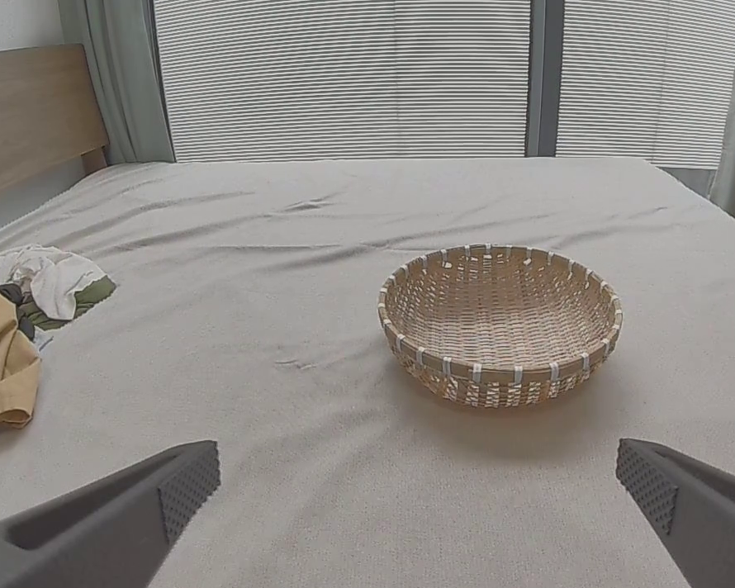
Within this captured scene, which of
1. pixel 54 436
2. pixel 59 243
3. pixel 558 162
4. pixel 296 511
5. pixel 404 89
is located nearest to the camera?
pixel 296 511

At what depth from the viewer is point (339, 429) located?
1.418ft

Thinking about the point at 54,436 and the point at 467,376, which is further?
the point at 54,436

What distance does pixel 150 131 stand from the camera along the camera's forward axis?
1.422 metres

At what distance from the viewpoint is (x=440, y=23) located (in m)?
1.235

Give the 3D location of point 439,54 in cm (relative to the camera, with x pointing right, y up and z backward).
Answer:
(23.4, 80.1, -128.8)

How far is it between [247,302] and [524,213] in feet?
1.953

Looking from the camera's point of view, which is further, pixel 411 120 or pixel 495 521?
pixel 411 120

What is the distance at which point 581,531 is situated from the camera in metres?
0.302

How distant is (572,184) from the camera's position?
1.029 m

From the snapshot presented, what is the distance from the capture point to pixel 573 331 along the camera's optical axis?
0.494 meters

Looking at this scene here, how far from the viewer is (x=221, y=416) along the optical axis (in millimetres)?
464

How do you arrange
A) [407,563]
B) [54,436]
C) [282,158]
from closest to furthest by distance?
[407,563], [54,436], [282,158]

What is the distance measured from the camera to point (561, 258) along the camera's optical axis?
54.0cm

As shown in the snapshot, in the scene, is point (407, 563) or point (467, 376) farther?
point (467, 376)

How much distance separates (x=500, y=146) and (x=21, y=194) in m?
1.638

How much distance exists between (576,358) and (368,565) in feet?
0.809

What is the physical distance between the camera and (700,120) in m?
1.131

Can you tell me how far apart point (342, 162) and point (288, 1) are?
1.988 feet

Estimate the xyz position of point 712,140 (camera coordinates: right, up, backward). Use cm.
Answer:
(121.0, 50.8, -115.5)

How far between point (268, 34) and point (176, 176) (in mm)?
586

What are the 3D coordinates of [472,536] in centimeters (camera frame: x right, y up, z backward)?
(8.0, -19.6, -31.9)

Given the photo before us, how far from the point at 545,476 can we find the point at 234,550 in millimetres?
272
